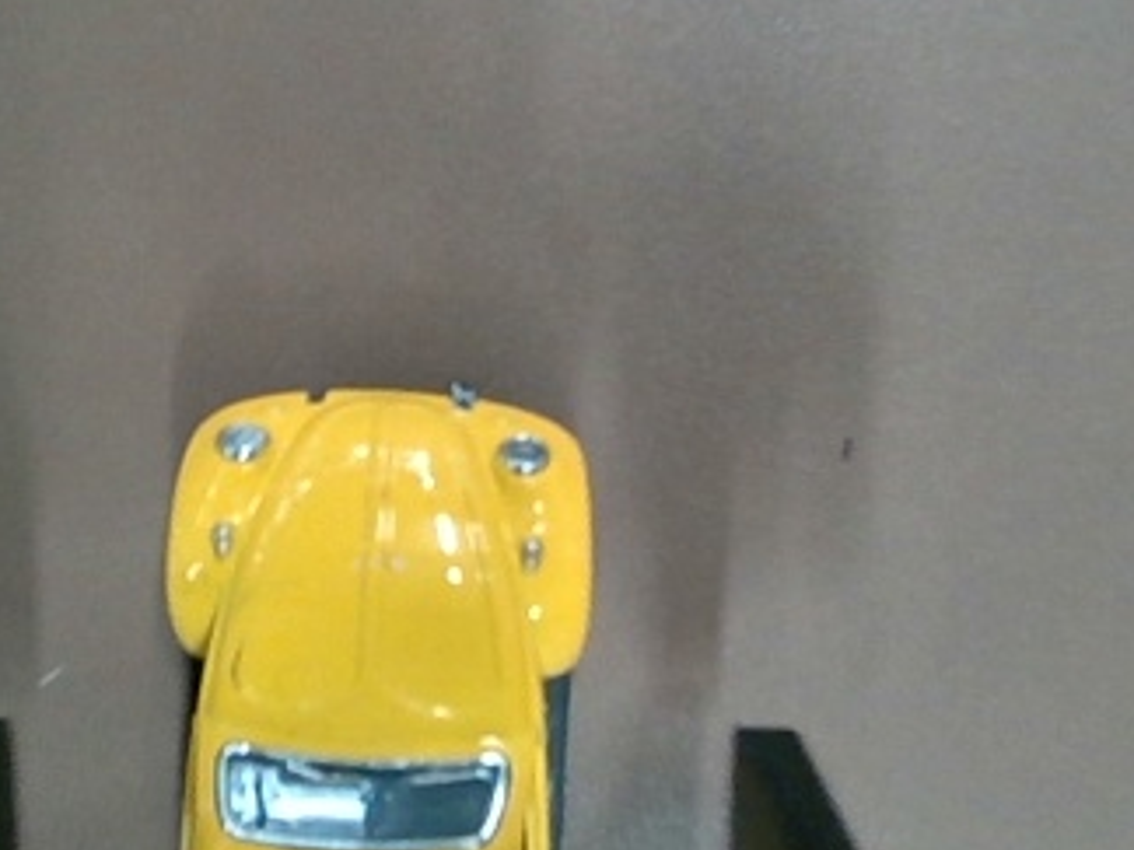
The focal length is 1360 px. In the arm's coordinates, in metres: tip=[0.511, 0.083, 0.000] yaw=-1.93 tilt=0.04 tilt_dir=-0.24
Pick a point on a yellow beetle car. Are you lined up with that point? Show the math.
Yellow beetle car: at (365, 774)
Spot straight below the gripper: (385, 767)
Error right in the picture ≈ 0.000 m
Error up in the picture ≈ 0.014 m
Picture right, in the arm's axes = (cos(yaw), sin(yaw)) = (cos(-1.93), sin(-1.93)) = (-0.352, -0.936)
Picture up, in the arm's axes = (-sin(yaw), cos(yaw)) = (0.936, -0.352)
Move = error right × picture right + error up × picture up = 0.000 × (-0.352, -0.936) + 0.014 × (0.936, -0.352) = (0.013, -0.005) m
New position = tip + move = (0.511, 0.083) + (0.013, -0.005) = (0.524, 0.078) m
Distance to move = √(0.013² + (-0.005)²) = 0.014 m
Lined up (within 0.02 m)? 0.014 < 0.02, so yes
